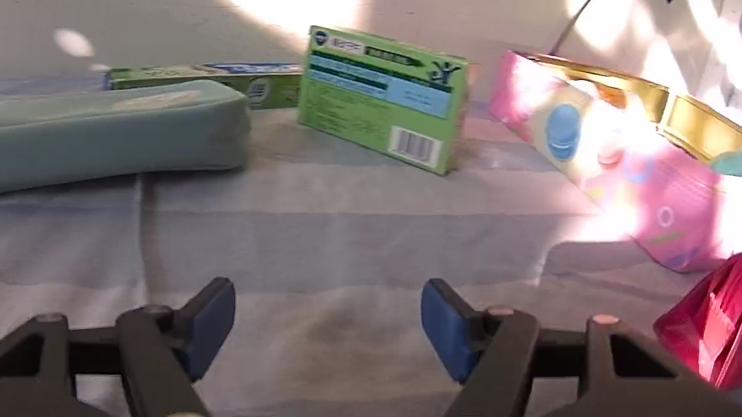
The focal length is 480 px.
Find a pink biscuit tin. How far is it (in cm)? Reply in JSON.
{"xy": [637, 144], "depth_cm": 28.6}
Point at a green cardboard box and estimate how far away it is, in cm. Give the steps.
Position in the image: (393, 97)
Endpoints: (368, 147), (395, 41)
Apparent span = √((395 - 368)² + (147 - 41)²) = 109 px
Actual span ≈ 8.0 cm
Depth = focal length × actual span / apparent span = 480 × 8.0 / 109 = 35.2 cm
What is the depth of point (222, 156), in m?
0.276
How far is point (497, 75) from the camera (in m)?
0.489
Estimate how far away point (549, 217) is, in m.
0.295
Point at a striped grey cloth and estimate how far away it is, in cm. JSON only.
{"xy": [329, 237], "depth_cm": 24.5}
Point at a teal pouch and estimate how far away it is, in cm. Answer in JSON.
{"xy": [9, 144], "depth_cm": 21.5}
